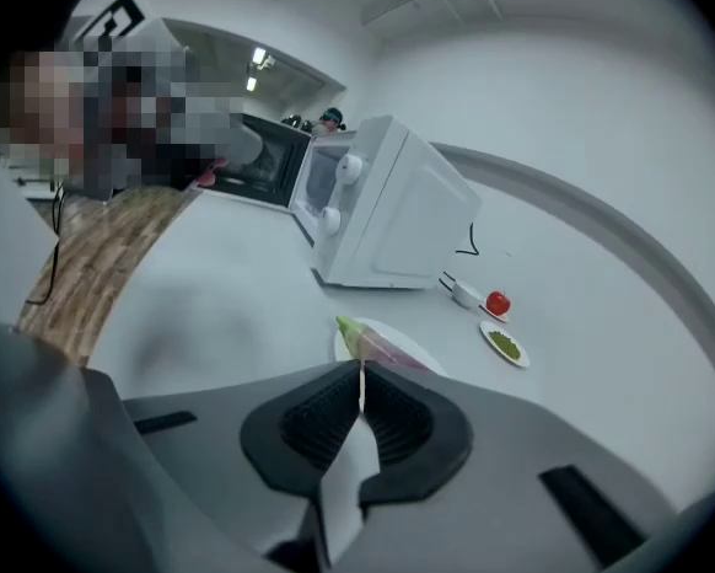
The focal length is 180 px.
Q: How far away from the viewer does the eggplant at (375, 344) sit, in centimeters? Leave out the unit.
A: 17.2
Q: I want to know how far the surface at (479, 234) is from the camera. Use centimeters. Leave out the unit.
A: 107.5
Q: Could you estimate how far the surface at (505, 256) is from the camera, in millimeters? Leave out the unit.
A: 957
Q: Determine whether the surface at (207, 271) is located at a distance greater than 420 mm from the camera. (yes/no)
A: no
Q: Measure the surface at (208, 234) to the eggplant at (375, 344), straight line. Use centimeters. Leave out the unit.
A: 34.3
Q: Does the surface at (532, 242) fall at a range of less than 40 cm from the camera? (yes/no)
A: no
